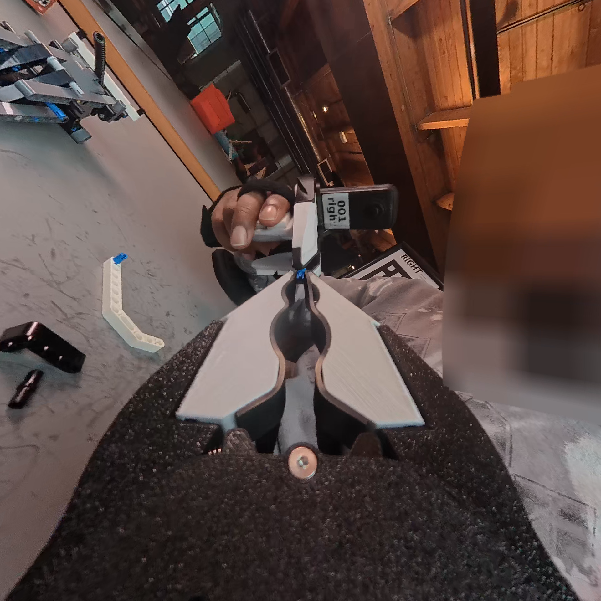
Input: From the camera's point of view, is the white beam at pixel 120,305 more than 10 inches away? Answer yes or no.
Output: No
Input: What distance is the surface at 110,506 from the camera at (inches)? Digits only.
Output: 1.9
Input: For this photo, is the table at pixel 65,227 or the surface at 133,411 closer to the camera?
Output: surface at 133,411
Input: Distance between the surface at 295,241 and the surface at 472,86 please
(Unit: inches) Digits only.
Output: 131.4
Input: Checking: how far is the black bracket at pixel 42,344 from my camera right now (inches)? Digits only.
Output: 4.4
